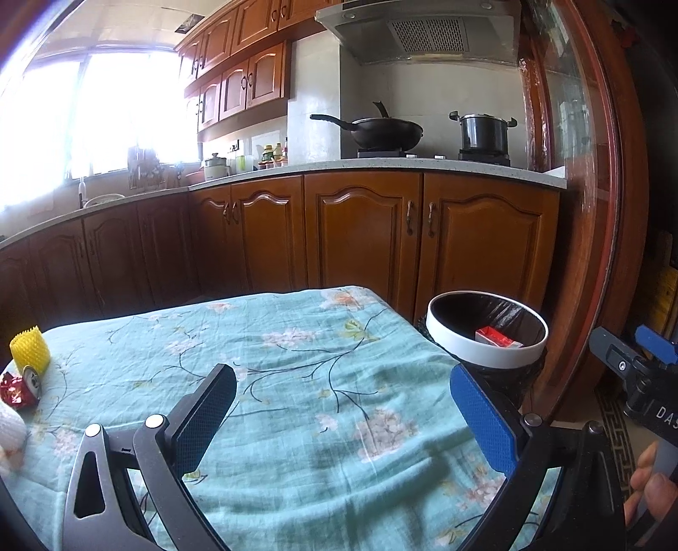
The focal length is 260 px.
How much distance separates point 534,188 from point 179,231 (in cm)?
156.4

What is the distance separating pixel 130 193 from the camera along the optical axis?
1.164 m

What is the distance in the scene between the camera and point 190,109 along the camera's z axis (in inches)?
54.49

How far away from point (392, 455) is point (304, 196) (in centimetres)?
90.1

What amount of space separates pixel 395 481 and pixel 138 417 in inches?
9.80

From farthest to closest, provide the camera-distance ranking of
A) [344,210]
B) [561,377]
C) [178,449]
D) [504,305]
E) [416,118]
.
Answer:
[416,118] > [344,210] > [561,377] > [504,305] > [178,449]

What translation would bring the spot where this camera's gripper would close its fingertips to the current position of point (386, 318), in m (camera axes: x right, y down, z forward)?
(0.069, 0.017, 0.278)

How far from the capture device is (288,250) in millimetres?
1043

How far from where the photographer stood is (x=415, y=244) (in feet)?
2.696

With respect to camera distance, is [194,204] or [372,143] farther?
[194,204]

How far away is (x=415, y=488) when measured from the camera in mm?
146

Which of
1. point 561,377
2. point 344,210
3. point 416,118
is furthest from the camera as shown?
point 416,118

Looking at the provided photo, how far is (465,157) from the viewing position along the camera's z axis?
832mm

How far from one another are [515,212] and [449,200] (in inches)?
8.30

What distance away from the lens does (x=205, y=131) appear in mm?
1471

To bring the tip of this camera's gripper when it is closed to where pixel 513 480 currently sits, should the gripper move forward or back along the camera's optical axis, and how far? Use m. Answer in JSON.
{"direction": "back", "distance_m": 0.089}

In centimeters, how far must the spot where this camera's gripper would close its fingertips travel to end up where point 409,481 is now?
12.1

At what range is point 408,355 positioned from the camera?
0.310 metres

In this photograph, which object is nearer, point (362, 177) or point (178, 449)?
point (178, 449)

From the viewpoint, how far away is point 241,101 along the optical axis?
1.195 metres

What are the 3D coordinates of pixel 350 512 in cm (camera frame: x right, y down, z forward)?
(0.5, 15.1, 12.9)

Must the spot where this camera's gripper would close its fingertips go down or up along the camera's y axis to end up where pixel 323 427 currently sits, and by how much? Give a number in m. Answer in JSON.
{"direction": "down", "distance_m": 0.091}

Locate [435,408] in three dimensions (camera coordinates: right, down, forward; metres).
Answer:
(0.089, 0.118, 0.226)

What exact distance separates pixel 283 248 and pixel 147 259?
75.0 cm

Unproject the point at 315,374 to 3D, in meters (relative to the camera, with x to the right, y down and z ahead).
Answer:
(-0.030, 0.101, 0.290)

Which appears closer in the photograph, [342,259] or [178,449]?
[178,449]

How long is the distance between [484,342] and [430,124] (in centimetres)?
120.3
